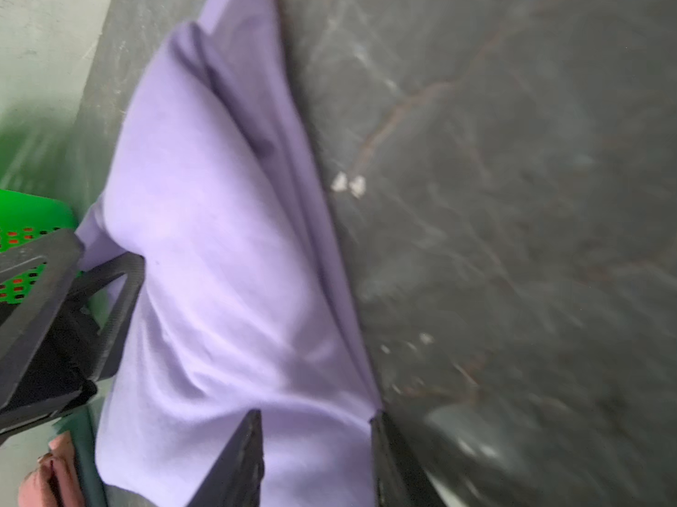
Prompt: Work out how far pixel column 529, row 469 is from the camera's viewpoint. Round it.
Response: ~0.08 meters

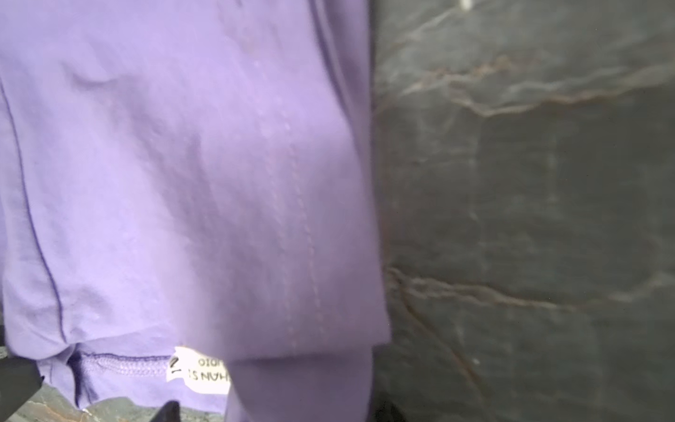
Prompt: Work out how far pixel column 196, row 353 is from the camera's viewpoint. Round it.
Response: ~0.10 meters

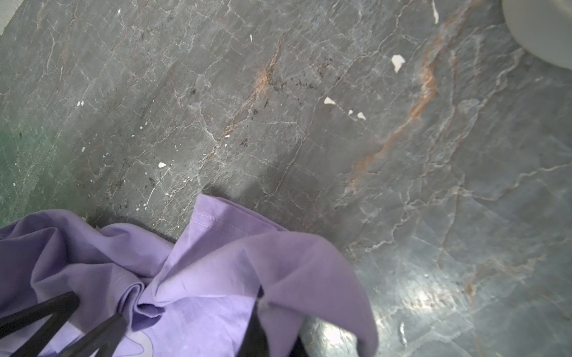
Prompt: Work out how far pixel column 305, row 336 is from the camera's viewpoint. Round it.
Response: ~0.06 meters

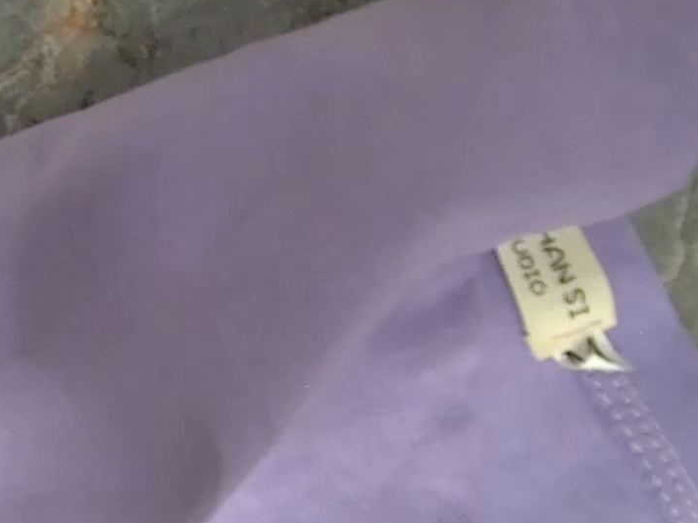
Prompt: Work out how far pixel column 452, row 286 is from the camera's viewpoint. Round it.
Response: ~0.15 meters

